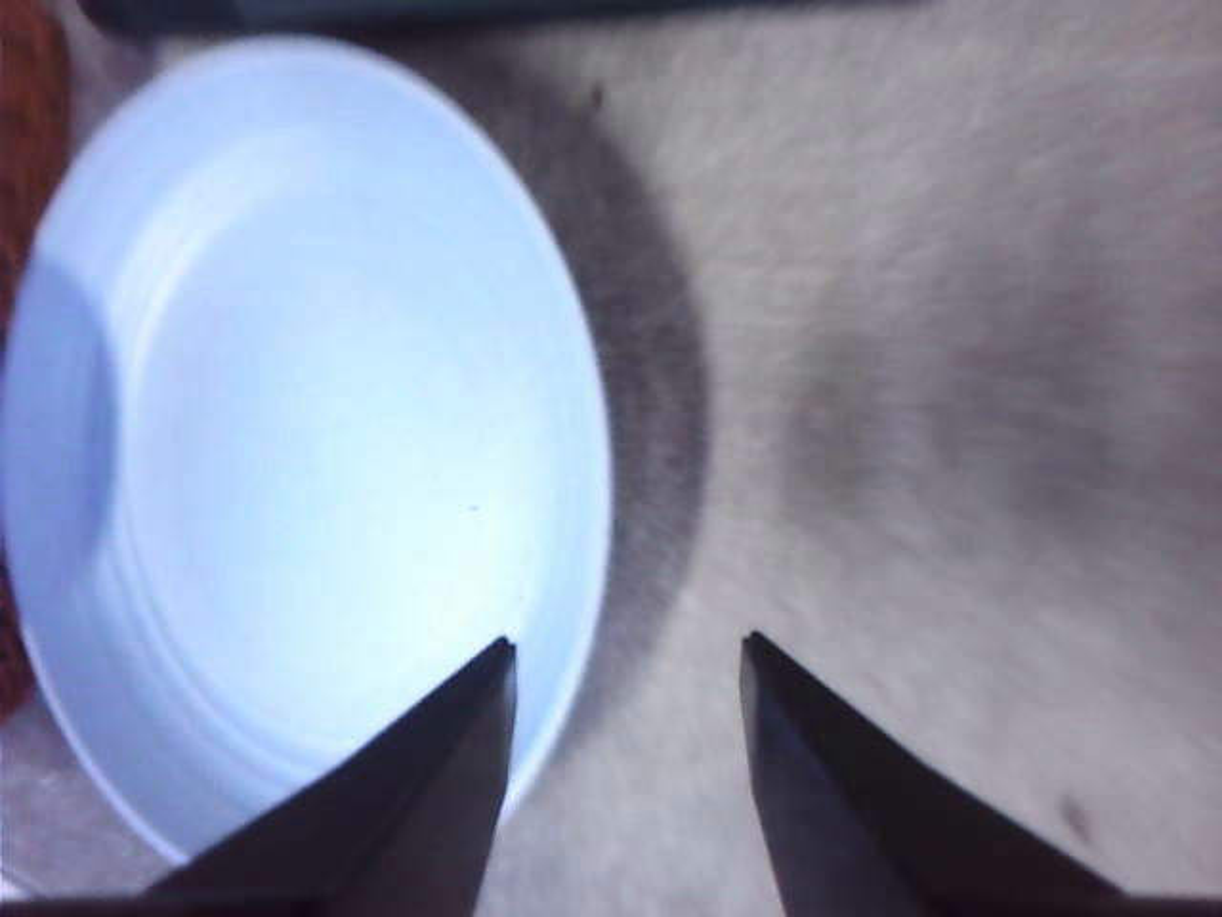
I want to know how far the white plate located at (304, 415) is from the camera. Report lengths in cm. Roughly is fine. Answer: The depth is 23 centimetres.
